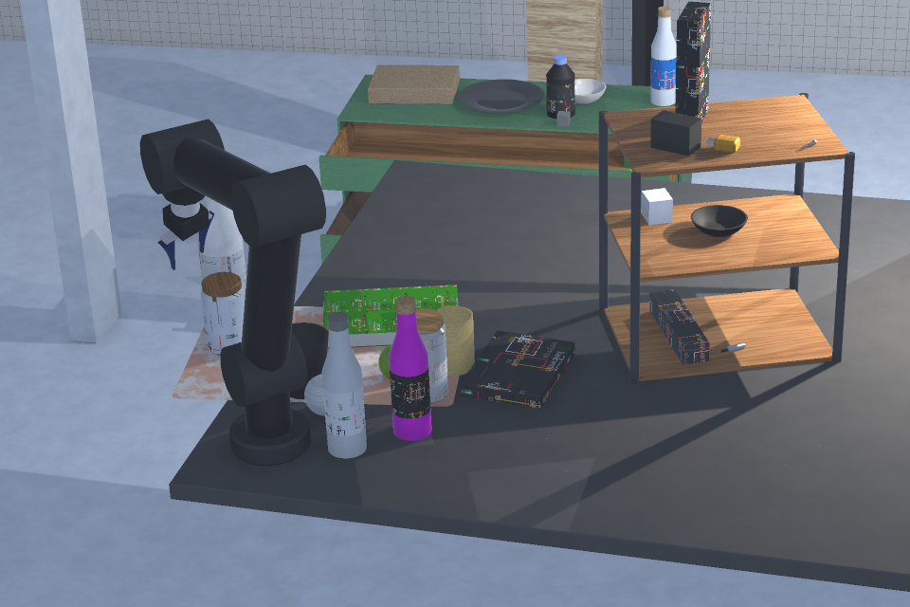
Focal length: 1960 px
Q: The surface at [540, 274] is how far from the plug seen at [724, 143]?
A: The distance is about 0.57 m.
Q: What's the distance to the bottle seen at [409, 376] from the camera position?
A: Around 2.98 m.
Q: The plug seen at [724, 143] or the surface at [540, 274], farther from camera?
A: The more distant is the surface at [540, 274].
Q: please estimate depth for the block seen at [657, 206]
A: Depth: 3.22 m.
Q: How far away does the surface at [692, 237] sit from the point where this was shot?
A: About 3.19 m.
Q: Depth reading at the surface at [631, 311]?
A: That's 3.10 m.
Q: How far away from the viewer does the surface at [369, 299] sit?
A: 3.39 m from the camera.
